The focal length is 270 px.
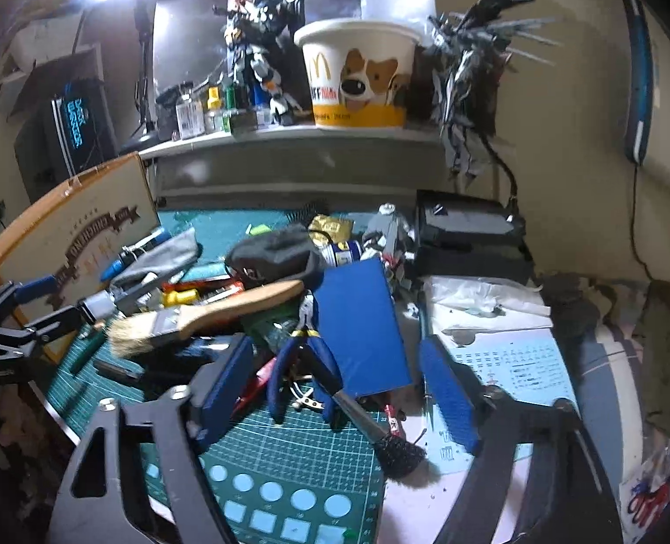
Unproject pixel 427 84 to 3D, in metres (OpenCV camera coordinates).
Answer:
(0.130, -0.261, 0.294)

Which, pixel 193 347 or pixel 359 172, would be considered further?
pixel 359 172

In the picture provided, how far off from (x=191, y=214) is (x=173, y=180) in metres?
0.150

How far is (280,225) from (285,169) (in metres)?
0.144

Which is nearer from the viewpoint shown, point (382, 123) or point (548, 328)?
point (548, 328)

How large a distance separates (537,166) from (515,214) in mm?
274

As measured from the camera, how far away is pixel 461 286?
270mm

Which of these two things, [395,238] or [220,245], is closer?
[395,238]

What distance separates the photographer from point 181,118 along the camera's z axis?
365 millimetres

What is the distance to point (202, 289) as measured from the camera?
258 millimetres

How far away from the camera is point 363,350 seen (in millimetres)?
198

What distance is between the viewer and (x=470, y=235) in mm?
263

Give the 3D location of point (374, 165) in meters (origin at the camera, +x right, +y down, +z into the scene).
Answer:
(0.071, -0.190, 0.454)

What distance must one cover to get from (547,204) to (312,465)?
0.656 m

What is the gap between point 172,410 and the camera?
0.061 meters

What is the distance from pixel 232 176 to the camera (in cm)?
50.1

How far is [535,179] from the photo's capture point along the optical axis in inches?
17.19
